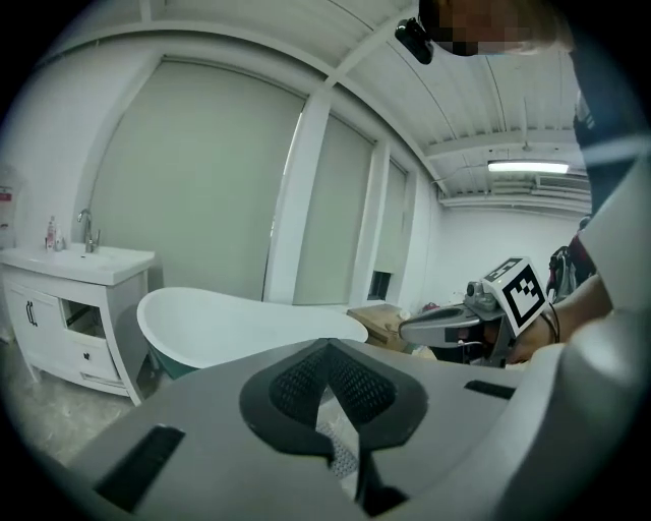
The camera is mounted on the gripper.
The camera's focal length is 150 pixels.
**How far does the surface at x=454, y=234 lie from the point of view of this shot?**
Depth: 2.62 m.

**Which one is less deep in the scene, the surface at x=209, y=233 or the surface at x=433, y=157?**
The nearer one is the surface at x=209, y=233.

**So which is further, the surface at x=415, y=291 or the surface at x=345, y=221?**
The surface at x=415, y=291 lies farther out.

